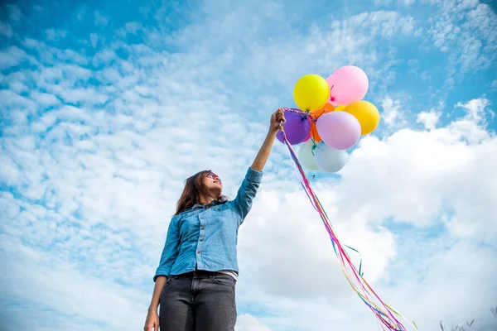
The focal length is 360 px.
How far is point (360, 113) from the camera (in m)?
2.961
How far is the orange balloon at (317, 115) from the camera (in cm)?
308.6
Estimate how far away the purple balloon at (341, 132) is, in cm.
270.9
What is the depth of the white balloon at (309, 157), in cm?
320.1
